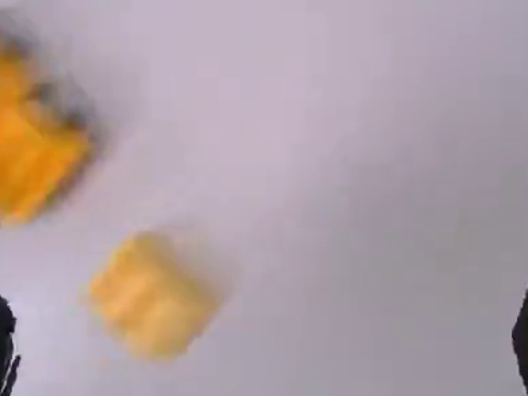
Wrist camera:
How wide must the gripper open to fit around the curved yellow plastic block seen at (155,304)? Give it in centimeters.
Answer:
5.0 cm
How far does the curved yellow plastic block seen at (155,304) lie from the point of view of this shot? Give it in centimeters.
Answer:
21.9 cm
